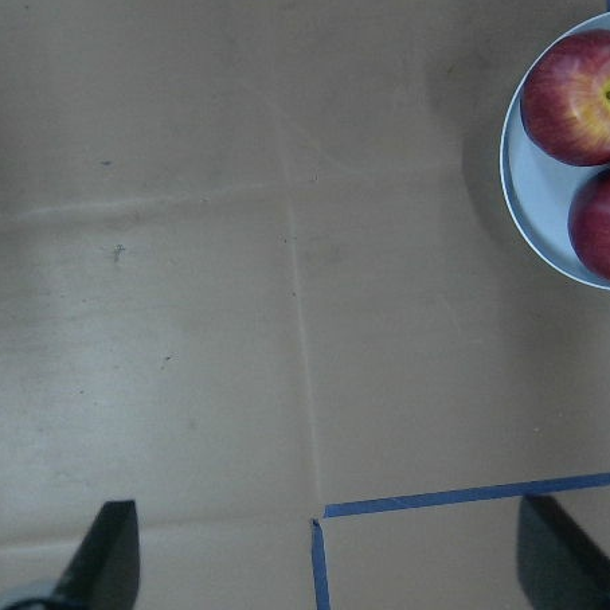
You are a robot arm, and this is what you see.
To back off from the plate near 539,186, should the gripper slide right or left?
left
How far should the apple near 595,92 move left/right, up/down and forward/back, in the camera's frame, to reach where the plate near 539,186 is? I need it in centimetres.
0.3 left, then 4.2 down, then 6.9 forward
